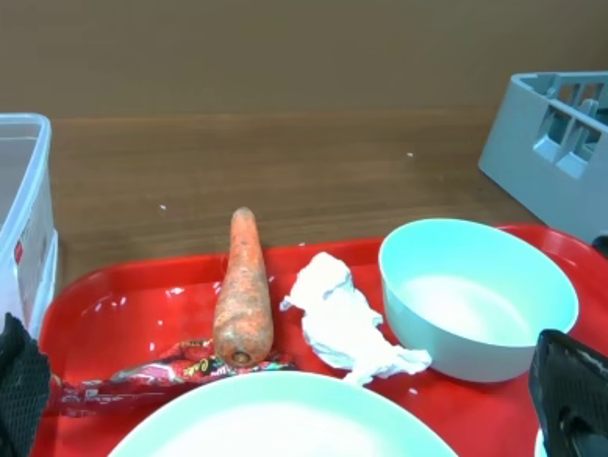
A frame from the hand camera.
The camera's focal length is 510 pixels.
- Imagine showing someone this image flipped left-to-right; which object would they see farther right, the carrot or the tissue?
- the carrot
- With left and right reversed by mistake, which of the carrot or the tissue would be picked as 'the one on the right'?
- the carrot
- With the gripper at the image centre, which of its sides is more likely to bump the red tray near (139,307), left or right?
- left
